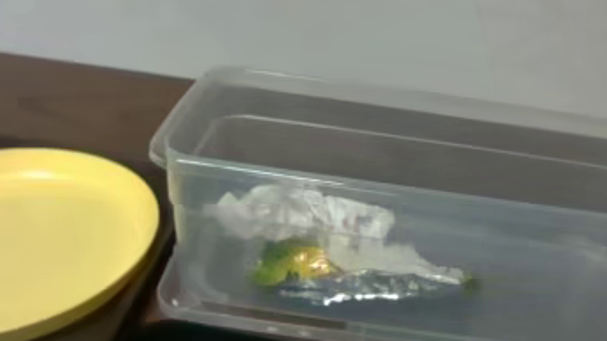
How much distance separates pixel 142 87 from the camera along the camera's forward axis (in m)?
0.601

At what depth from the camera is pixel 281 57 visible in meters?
0.603

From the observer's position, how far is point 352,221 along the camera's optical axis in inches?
11.97

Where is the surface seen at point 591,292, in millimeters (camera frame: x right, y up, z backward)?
(193, -81, -368)

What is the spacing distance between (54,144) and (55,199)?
0.094m

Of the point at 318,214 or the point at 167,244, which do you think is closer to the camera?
the point at 318,214

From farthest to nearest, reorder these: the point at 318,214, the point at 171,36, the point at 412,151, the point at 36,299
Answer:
the point at 171,36, the point at 412,151, the point at 36,299, the point at 318,214

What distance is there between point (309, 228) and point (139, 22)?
1.281 ft

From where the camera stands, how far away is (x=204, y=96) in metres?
0.353

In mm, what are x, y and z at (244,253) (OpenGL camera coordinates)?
(-33, -47, -333)

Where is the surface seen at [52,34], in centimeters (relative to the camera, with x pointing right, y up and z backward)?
(-26.2, 14.3, -63.1)

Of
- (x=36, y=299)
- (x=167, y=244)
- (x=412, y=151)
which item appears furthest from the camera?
(x=412, y=151)

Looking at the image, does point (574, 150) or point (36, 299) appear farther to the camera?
point (574, 150)

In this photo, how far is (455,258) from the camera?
329 mm

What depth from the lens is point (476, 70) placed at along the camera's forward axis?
1.887ft

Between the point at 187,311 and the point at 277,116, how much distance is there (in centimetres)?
13.9

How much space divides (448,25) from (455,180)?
0.219 meters

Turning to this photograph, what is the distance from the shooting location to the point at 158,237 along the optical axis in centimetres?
37.5

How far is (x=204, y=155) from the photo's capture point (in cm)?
34.7

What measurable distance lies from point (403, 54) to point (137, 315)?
37.6 centimetres

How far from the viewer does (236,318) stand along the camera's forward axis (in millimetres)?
326

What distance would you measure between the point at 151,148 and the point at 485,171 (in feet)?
0.746

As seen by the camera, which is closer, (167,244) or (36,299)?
(36,299)
